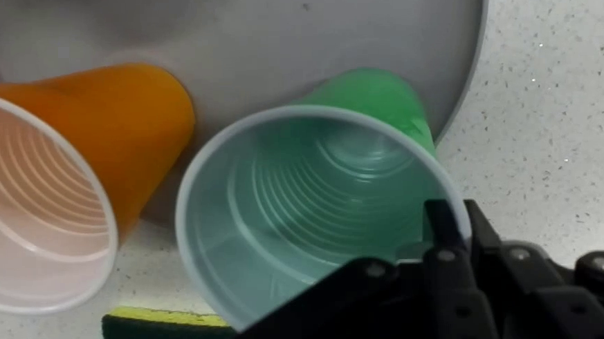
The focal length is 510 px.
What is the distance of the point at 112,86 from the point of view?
0.756ft

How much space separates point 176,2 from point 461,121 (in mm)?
162

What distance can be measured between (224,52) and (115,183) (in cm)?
11.2

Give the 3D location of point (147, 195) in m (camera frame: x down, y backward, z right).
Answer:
(0.011, -0.223, -0.065)

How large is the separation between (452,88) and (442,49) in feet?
0.070

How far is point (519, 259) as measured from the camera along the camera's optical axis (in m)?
0.119

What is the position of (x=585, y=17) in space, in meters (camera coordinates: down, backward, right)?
(-0.076, -0.240, 0.141)

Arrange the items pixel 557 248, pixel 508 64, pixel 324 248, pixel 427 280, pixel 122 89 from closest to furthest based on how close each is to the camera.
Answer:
pixel 427 280
pixel 324 248
pixel 122 89
pixel 508 64
pixel 557 248

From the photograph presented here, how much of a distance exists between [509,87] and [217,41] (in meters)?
0.156

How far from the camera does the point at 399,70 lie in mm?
264

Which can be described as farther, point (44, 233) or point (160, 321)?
point (160, 321)

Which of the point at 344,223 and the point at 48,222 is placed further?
the point at 48,222

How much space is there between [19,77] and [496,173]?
0.891ft

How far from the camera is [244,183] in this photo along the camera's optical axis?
7.38 inches

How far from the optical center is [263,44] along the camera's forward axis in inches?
10.74

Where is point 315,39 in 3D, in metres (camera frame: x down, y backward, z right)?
(-0.068, -0.267, 0.008)

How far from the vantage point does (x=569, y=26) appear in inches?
9.58

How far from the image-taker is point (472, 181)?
28.2cm

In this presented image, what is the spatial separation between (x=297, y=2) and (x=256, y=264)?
0.466 ft

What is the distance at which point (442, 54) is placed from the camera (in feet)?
0.842

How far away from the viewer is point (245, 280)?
0.597ft

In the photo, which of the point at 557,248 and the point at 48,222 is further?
the point at 557,248

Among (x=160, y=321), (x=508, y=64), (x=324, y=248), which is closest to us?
(x=324, y=248)
